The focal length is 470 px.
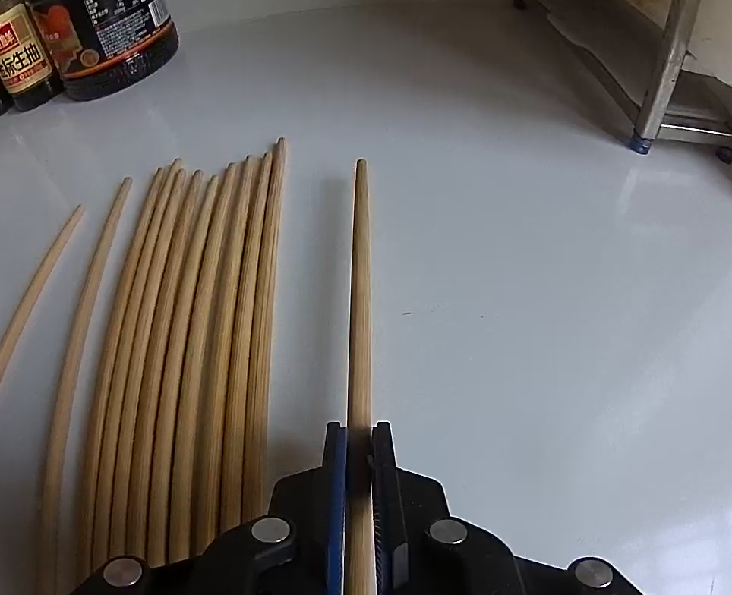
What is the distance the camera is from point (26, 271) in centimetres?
19.2

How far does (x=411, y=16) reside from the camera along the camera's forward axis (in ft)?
1.049

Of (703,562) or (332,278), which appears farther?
(332,278)

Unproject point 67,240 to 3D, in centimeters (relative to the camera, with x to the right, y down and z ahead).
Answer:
(-15.0, -3.2, 20.1)

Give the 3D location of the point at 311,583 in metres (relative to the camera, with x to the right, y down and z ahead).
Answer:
(-0.009, 0.046, 0.064)

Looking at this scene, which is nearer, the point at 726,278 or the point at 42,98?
the point at 726,278

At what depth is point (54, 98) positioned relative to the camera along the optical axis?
1.019ft

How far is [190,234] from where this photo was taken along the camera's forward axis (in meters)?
0.192

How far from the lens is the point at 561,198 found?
19.5 centimetres

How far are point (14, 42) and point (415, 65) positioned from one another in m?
0.314

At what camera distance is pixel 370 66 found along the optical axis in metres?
0.270

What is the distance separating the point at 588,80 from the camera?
259 mm

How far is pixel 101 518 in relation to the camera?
4.75 inches

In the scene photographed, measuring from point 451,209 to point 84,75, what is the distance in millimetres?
283

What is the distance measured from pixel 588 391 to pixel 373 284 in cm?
8.6

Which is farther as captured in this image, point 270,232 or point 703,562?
point 270,232

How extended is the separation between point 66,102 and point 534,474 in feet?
1.321
